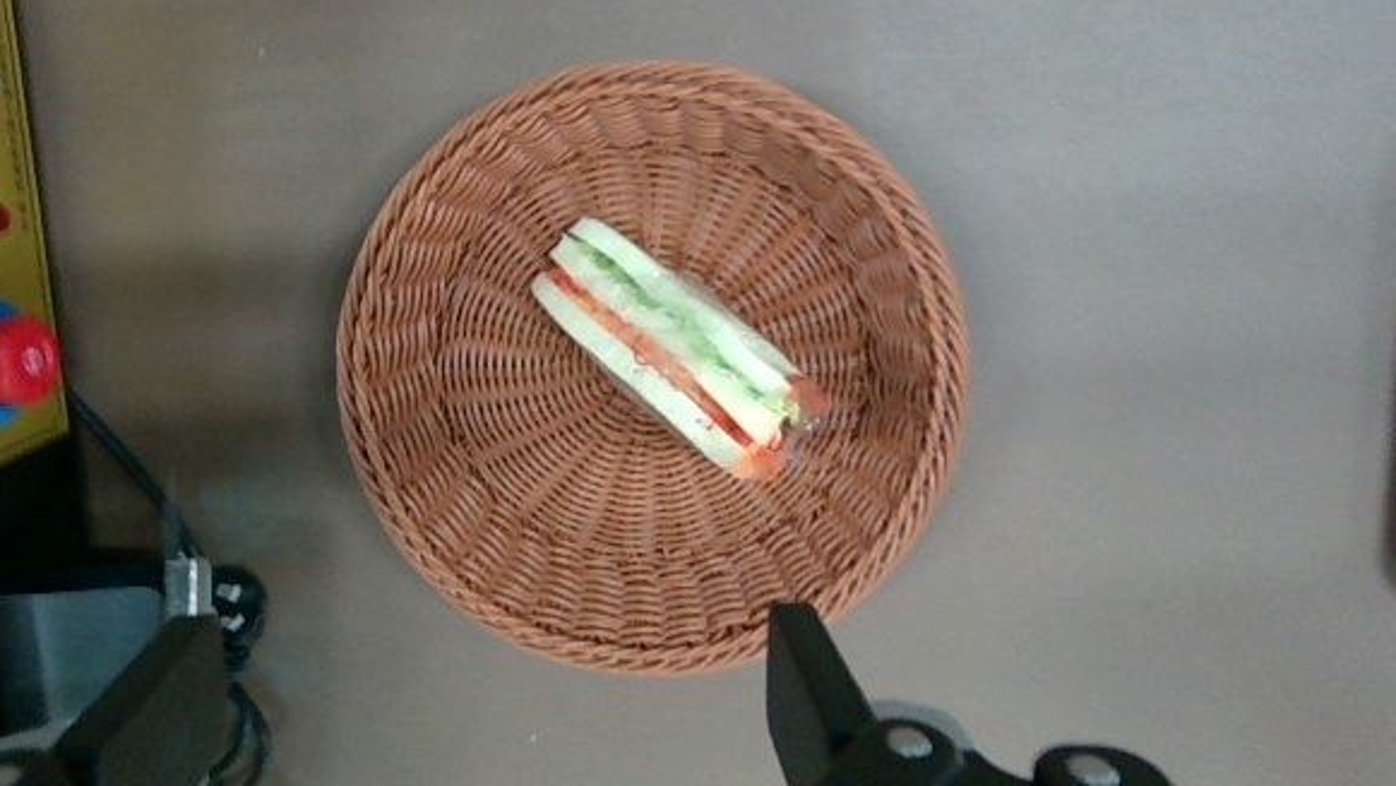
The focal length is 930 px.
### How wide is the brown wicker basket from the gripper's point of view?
The breadth of the brown wicker basket is about 0.292 meters.

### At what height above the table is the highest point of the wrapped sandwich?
The top of the wrapped sandwich is 0.130 meters above the table.

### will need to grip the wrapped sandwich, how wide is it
Edge to edge, the wrapped sandwich spans 0.054 meters.

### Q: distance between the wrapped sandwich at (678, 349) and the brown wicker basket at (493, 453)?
The vector from the wrapped sandwich at (678, 349) to the brown wicker basket at (493, 453) has a length of 0.145 meters.

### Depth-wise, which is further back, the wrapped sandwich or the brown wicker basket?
Between the wrapped sandwich and the brown wicker basket, the one lying at greater depth is the brown wicker basket.

